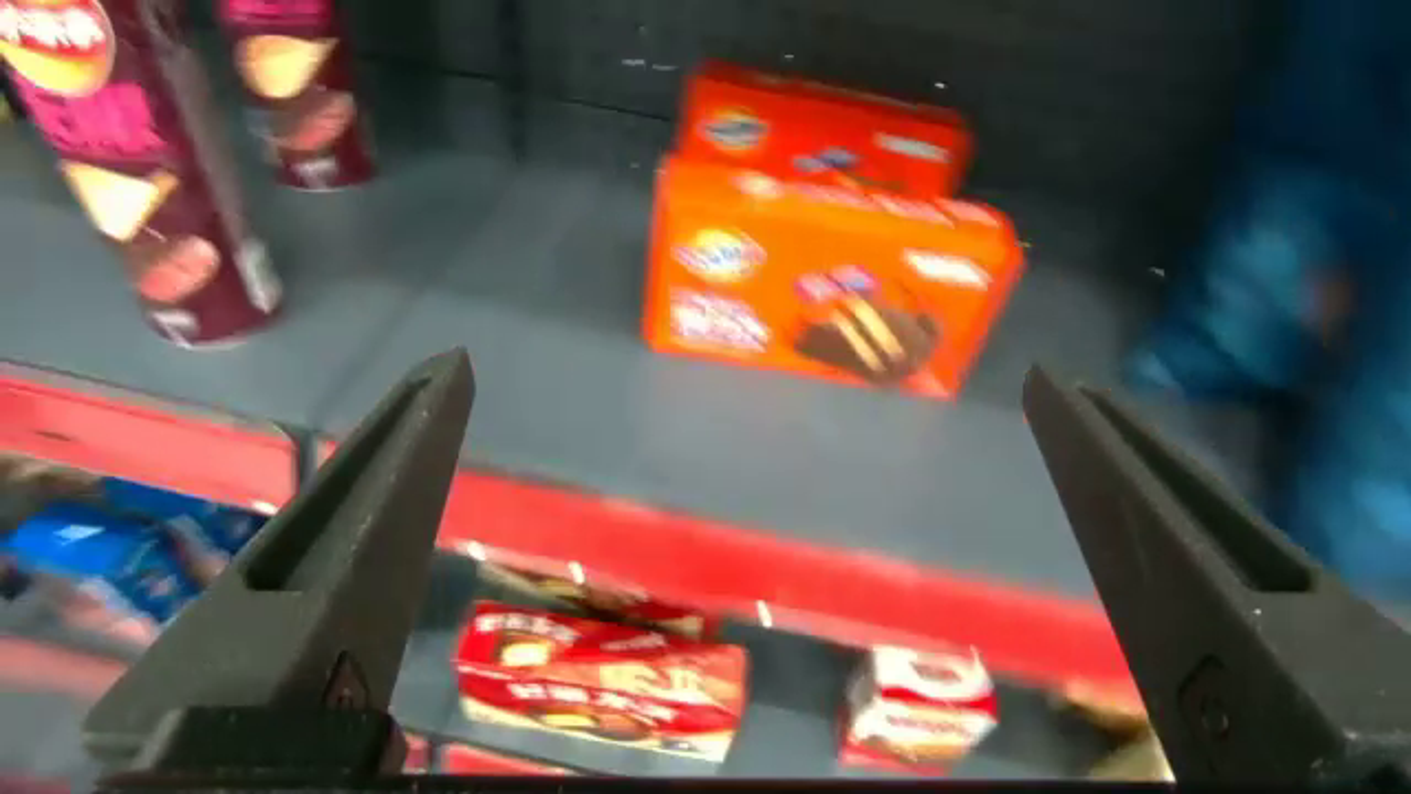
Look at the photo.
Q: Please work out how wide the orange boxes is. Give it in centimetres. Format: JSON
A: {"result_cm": 9.6}
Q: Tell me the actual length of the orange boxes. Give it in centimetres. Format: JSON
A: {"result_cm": 16.5}
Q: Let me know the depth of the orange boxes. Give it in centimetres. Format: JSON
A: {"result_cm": 33.9}
